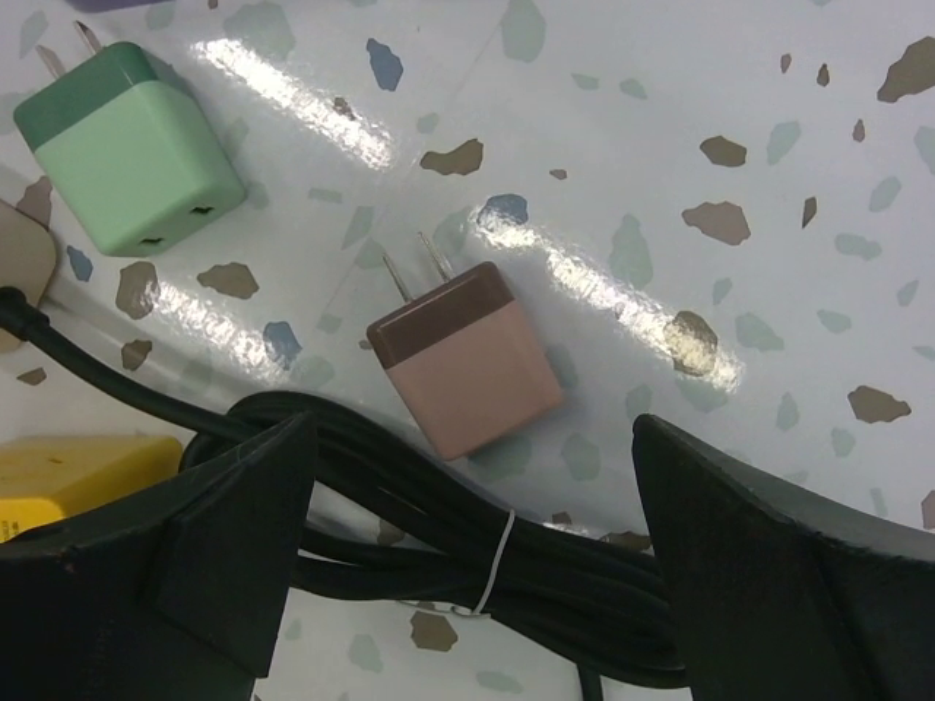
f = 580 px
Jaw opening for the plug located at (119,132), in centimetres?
4.4
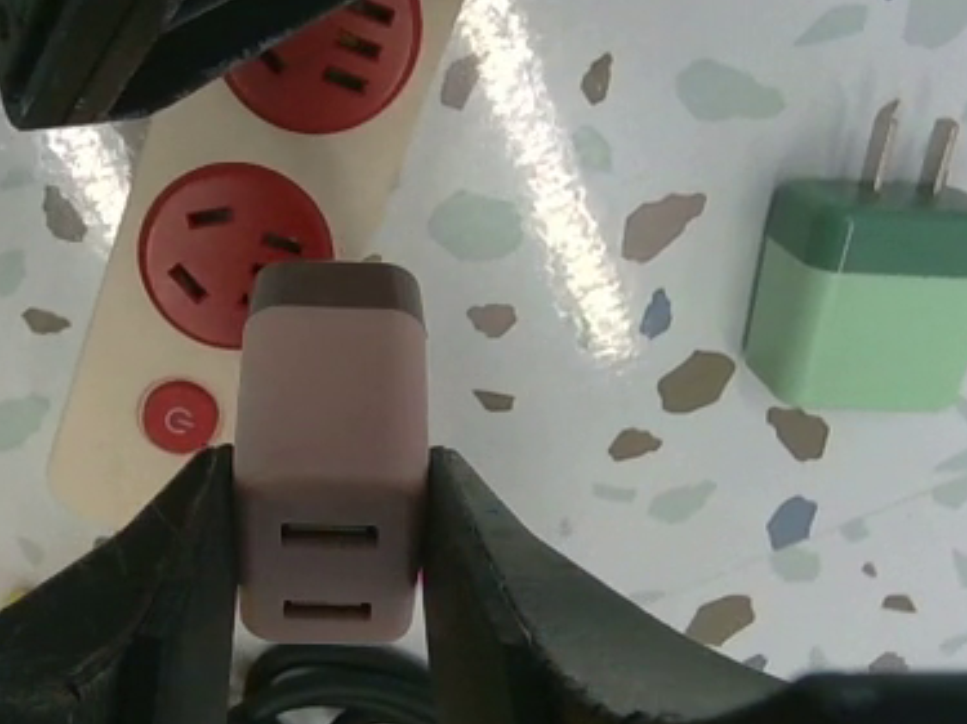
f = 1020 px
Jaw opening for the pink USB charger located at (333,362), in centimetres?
2.4
